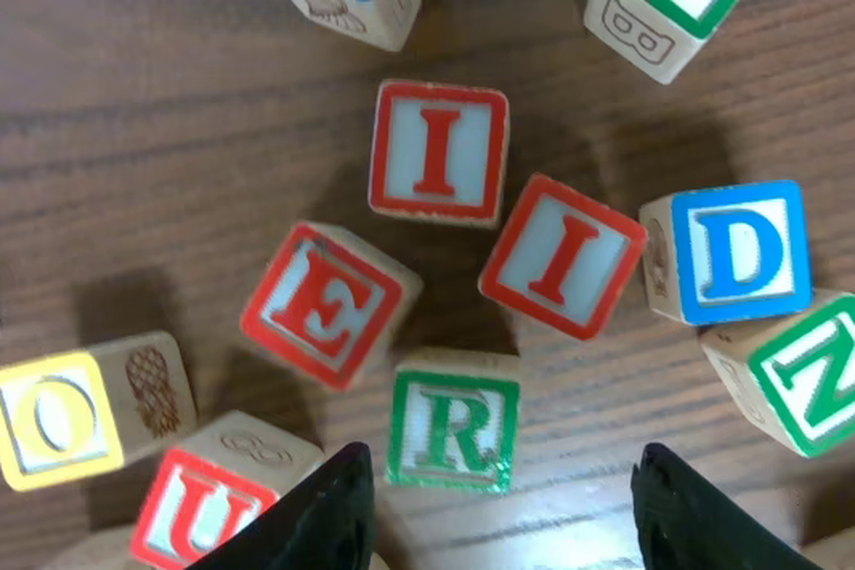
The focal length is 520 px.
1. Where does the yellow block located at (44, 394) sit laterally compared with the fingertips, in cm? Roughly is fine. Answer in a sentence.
It comes to 11 cm to the left.
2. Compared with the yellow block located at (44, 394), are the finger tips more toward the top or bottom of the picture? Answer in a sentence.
The finger tips are closer to the bottom edge than the yellow block located at (44, 394).
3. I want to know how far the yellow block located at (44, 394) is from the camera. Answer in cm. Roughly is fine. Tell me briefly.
Close to 12 cm.
